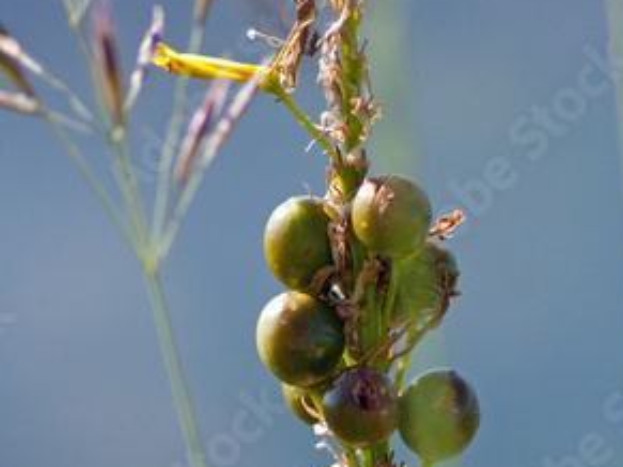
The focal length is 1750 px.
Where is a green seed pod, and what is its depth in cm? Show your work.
Position in the image: (300, 339)
Edges: (279, 294), (320, 382)
Apparent size = sqrt((320 - 279)**2 + (382 - 294)**2) = 97 px
Real size ~ 1.1 cm
Distance from the camera = focal length * real size / apparent size = 1750 * 1.1 / 97 = 19.8 cm
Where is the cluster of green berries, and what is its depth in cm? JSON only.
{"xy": [360, 386], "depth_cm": 19.1}
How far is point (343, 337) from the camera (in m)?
0.20
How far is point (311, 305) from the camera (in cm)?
19.6
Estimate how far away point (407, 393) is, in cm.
19.9
